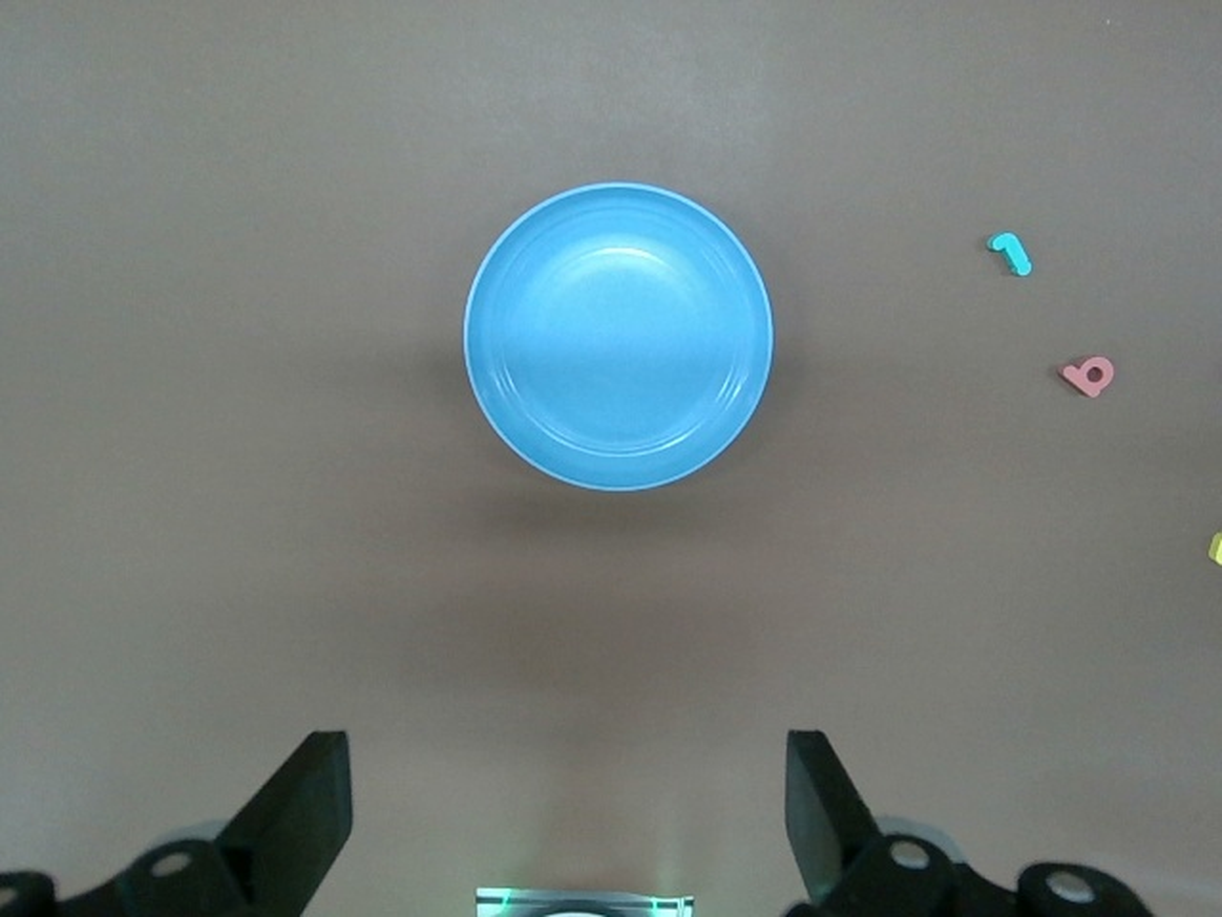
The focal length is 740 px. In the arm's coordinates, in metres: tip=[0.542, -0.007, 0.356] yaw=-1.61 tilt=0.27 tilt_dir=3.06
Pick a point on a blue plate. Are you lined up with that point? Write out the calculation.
Blue plate: at (617, 339)
Spot straight below the gripper: (605, 373)
Gap right in the picture ~ 0.008 m
Gap up in the picture ~ 0.022 m
Picture right, in the arm's axes = (cos(yaw), sin(yaw)) = (cos(-1.61), sin(-1.61)) = (-0.039, -0.999)
Picture up, in the arm's axes = (-sin(yaw), cos(yaw)) = (0.999, -0.039)
Move = gap right * picture right + gap up * picture up = 0.008 * (-0.039, -0.999) + 0.022 * (0.999, -0.039) = (0.022, -0.009) m
Goal = tip + move = (0.542, -0.007) + (0.022, -0.009) = (0.564, -0.016) m
Length of the move = sqrt(0.022**2 + (-0.009)**2) = 0.024 m
Lined up (within 0.02 m)? 0.024 >= 0.02, so no
